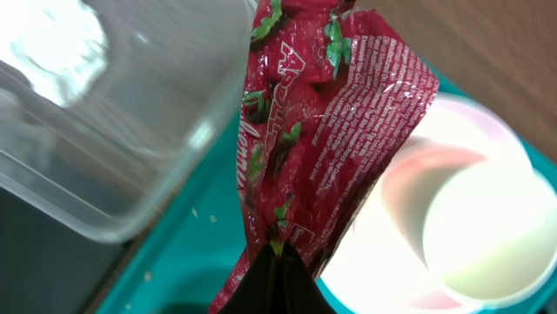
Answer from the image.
### please estimate depth for the crumpled red wrapper at (324,131)
88 mm

### How far is the surface at (445,147) from where the picture was taken?
234 mm

### Which of the two, the surface at (104,23) or the surface at (426,217), is further from the camera?
the surface at (104,23)

